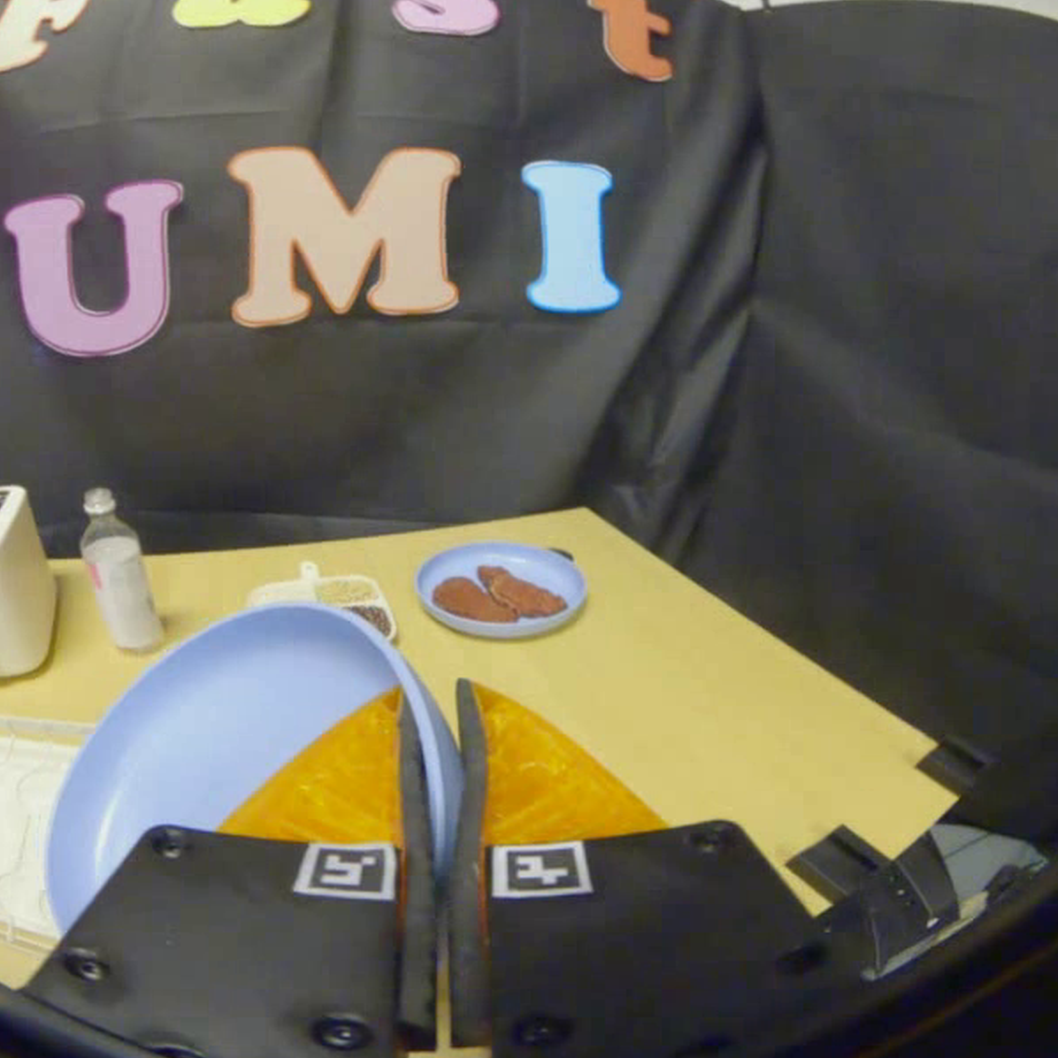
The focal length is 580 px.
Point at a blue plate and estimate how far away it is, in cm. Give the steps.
Location: (533, 563)
Endpoints: (416, 590), (586, 590)
Span in the image = 586 - 416 = 170 px
Real span ≈ 19.6 cm
Depth = focal length * real span / span in the image = 580 * 19.6 / 170 = 66.9 cm
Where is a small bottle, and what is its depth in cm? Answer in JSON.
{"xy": [108, 540], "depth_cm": 45.7}
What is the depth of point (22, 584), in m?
0.437
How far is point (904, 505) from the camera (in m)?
0.750
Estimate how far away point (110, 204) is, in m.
0.671
